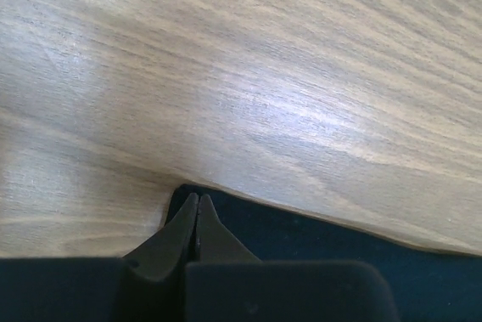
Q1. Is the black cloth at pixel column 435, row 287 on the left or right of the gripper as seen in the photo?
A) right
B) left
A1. A)

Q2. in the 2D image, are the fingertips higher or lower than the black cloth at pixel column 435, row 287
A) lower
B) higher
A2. B)

